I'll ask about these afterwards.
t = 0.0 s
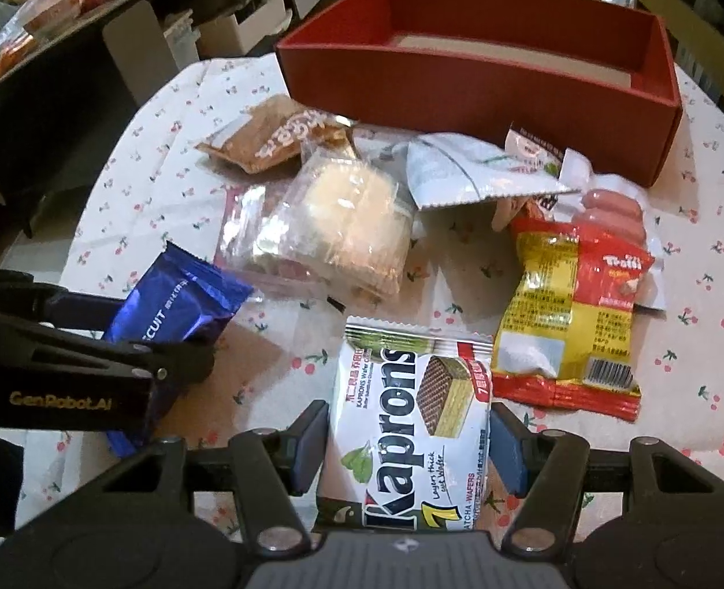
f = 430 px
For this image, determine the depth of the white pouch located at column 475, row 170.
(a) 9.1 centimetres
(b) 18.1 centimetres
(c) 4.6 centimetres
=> b
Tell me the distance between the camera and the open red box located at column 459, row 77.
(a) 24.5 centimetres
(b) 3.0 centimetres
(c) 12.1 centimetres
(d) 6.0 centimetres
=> a
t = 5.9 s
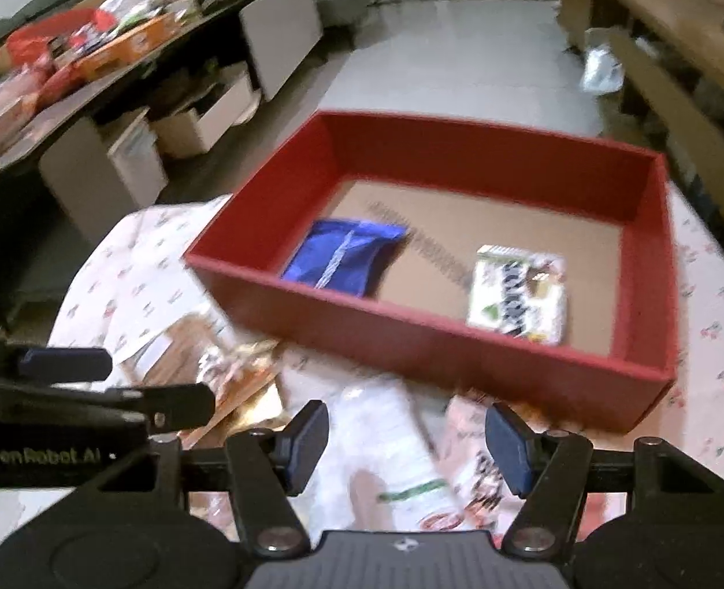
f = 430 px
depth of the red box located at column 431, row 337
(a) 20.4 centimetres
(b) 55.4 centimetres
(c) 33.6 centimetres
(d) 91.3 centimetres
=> a
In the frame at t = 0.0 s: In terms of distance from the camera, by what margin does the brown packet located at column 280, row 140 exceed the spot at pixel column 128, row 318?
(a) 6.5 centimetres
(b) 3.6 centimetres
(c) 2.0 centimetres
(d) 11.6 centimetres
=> a
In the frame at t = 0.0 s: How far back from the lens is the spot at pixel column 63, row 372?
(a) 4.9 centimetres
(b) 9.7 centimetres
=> b
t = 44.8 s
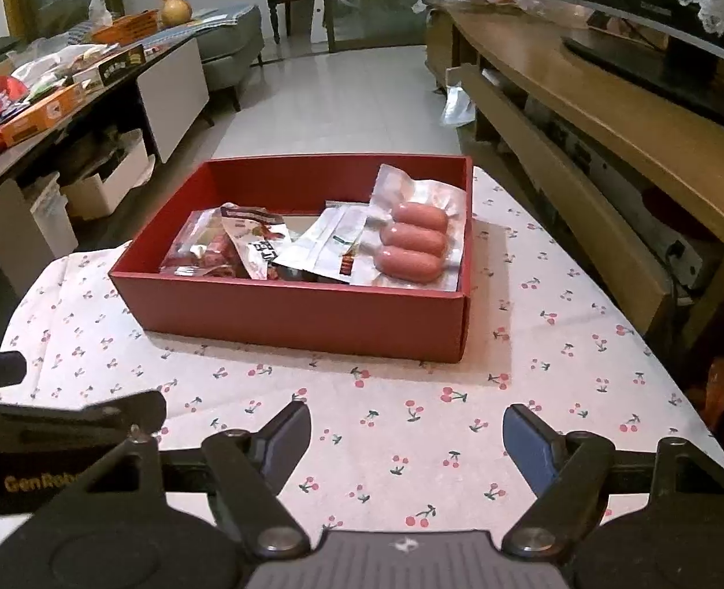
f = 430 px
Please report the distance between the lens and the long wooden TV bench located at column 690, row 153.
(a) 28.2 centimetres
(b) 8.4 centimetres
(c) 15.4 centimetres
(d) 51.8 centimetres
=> a
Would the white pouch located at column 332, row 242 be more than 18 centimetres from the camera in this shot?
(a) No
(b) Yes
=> b
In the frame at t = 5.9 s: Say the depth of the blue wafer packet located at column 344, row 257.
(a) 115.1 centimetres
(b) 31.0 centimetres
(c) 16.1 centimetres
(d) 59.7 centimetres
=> b
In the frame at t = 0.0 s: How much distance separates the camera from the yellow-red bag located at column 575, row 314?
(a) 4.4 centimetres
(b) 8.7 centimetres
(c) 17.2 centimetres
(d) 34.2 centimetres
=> c
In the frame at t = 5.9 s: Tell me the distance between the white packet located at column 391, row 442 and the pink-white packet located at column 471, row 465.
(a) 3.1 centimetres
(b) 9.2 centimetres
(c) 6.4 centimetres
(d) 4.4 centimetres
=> d
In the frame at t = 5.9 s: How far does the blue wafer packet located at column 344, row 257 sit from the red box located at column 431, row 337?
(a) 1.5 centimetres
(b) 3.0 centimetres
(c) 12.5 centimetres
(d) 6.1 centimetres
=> c
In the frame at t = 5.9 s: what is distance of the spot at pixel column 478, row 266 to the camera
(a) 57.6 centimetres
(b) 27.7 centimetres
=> b
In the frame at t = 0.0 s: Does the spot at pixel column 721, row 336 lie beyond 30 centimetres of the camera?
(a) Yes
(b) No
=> b
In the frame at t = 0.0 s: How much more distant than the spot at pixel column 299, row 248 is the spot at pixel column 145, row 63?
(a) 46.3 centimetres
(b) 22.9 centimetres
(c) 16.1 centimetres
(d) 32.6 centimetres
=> d
